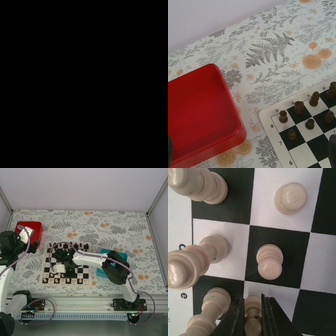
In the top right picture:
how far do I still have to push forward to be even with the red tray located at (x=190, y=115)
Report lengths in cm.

approx. 24.5 cm

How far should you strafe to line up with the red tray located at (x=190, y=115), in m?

left 0.135 m

